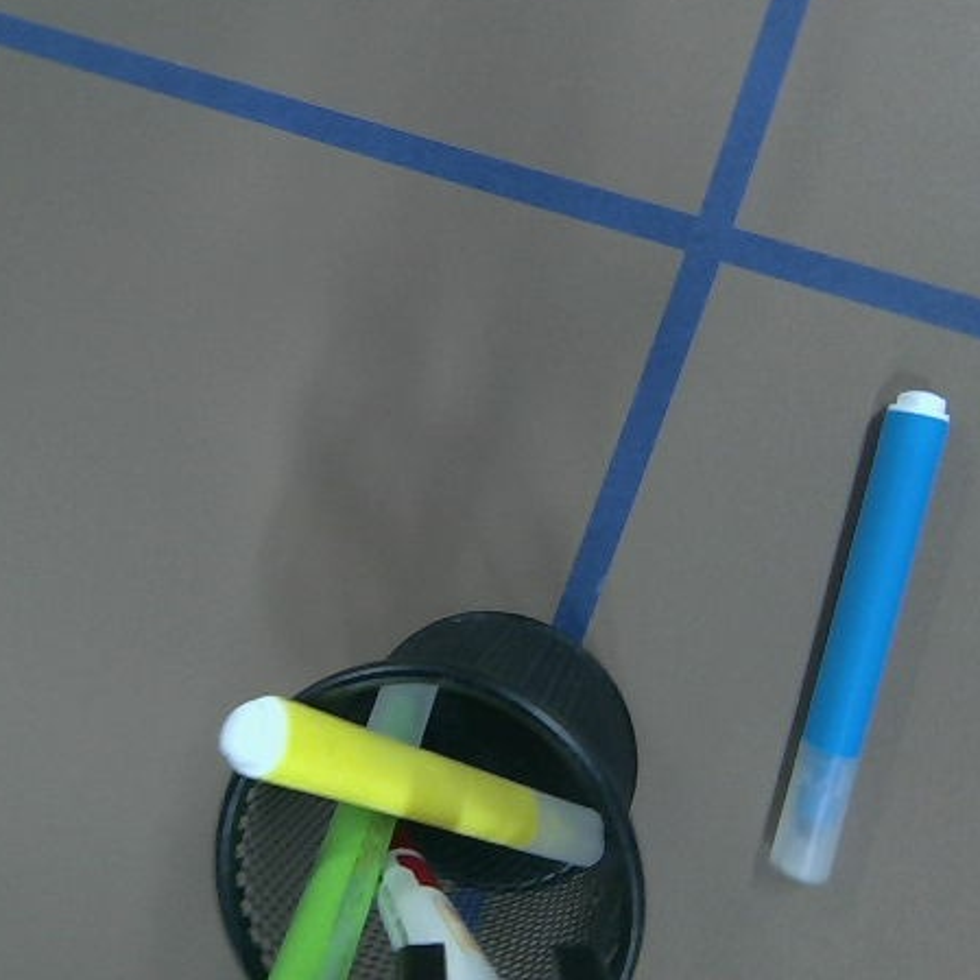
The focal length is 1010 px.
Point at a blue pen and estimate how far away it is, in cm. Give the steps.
Position in the image: (917, 422)
Endpoints: (795, 879), (924, 392)
Size in the image = √((924 − 795)² + (879 − 392)²) = 504 px
Actual size ≈ 13.4 cm
Depth = focal length × actual size / size in the image = 1010 × 13.4 / 504 = 26.9 cm
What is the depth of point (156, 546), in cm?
32.3
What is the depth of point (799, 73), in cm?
27.8
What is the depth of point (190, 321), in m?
0.32
